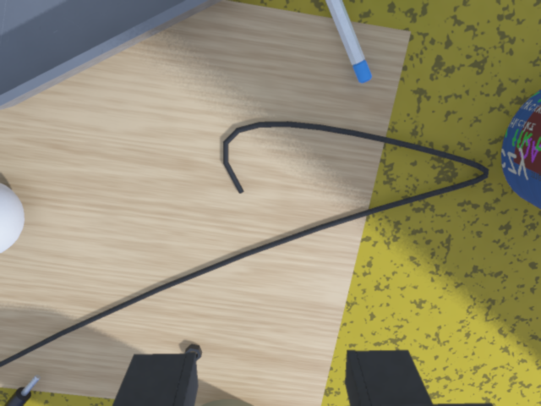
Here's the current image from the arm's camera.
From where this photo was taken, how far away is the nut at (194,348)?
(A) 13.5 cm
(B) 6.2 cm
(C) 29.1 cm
C
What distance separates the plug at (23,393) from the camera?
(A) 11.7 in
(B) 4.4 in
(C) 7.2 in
A
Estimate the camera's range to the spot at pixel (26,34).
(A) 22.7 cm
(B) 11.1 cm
A
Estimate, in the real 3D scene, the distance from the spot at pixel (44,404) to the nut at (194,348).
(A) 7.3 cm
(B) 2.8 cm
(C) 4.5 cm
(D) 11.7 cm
D
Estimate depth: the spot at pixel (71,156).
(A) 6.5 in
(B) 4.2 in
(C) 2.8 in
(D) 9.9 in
D
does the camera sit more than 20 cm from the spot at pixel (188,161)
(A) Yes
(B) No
A
